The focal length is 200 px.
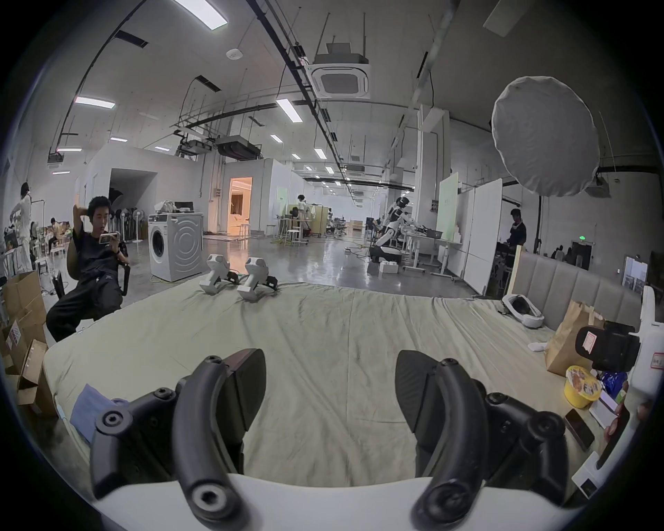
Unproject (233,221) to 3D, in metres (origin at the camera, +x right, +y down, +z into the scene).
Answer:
(-3.805, -1.731, 6.864)

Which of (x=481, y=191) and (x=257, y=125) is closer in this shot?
(x=481, y=191)

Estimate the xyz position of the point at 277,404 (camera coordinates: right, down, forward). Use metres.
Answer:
(-0.109, 0.277, 0.321)

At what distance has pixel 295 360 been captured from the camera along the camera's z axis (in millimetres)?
470

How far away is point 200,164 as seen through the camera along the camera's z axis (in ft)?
18.699

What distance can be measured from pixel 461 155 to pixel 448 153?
1.092 metres

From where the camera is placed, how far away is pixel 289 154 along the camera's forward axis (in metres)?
7.042

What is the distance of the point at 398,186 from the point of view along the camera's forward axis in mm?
6531

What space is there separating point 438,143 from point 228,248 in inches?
273.93

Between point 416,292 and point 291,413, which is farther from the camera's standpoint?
point 416,292

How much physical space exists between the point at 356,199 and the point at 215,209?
17.724ft

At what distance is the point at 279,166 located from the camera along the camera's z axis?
6.702 m

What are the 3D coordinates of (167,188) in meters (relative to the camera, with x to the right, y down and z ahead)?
(-5.441, -2.592, 4.687)

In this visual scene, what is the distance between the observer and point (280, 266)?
347.9 cm

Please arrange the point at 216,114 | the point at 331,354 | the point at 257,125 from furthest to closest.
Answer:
1. the point at 257,125
2. the point at 216,114
3. the point at 331,354

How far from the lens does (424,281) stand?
3.184 m

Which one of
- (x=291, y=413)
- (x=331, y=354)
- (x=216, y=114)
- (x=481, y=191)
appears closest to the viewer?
(x=291, y=413)

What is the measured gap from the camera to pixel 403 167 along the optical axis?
641.7cm

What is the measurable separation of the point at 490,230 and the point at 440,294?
124.8cm

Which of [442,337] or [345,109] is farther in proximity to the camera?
[345,109]

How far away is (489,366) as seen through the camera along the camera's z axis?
16.72 inches

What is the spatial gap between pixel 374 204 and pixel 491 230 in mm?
4987

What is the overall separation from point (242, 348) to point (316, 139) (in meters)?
7.741
